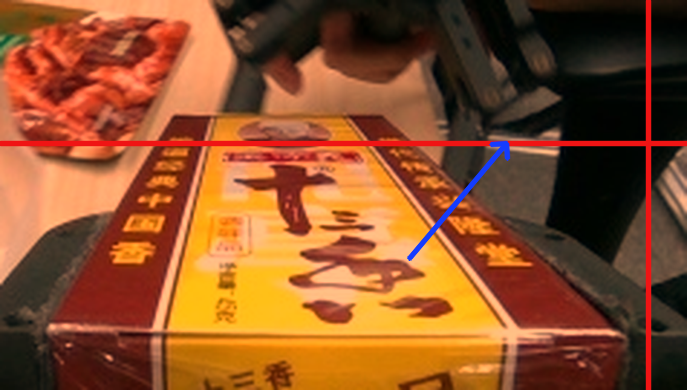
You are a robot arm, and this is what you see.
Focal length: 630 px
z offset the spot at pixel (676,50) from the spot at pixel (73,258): 34.1 cm
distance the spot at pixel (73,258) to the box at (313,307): 3.4 cm
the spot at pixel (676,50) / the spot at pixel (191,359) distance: 43.0 cm
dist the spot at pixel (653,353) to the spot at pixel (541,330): 1.3 cm
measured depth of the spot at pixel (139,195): 11.4 cm
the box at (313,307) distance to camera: 7.3 cm
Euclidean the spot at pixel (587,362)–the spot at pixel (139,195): 7.9 cm
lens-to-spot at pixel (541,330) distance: 7.2 cm
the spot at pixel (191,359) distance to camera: 6.6 cm
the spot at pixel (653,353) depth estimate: 7.4 cm
